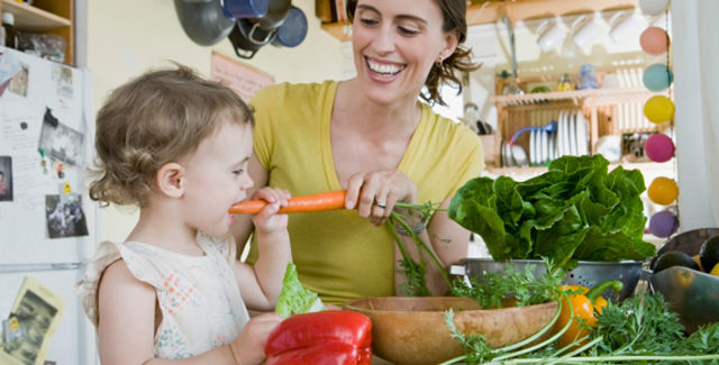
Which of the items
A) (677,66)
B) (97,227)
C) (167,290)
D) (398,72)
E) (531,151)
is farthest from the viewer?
(531,151)

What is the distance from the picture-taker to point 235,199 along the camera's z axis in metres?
1.02

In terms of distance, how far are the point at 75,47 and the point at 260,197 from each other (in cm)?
198

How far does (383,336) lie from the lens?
691 mm

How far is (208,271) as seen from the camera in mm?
1057

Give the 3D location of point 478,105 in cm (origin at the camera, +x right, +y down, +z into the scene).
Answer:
(86, -56, 480)

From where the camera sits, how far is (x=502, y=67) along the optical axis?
15.7 feet

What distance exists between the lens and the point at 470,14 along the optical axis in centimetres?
429

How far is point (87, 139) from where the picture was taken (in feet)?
8.46

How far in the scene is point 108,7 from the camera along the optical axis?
9.44ft

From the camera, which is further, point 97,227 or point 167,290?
point 97,227

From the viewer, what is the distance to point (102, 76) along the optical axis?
2.83 m

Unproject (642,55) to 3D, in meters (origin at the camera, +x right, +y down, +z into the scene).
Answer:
(1.90, -0.85, 4.45)

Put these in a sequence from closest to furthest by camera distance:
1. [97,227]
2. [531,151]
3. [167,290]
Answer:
[167,290] → [97,227] → [531,151]

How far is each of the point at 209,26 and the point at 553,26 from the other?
215 cm

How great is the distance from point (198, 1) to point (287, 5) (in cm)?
52

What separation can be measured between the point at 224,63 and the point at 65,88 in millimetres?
1303

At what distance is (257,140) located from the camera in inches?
56.9

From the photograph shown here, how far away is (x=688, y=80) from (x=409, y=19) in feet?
2.90

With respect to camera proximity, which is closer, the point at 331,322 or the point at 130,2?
the point at 331,322

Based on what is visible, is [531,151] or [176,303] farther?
[531,151]

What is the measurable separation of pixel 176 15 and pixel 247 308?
8.11 feet

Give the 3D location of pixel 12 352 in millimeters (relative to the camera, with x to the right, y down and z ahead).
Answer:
(-1166, 571, 2229)
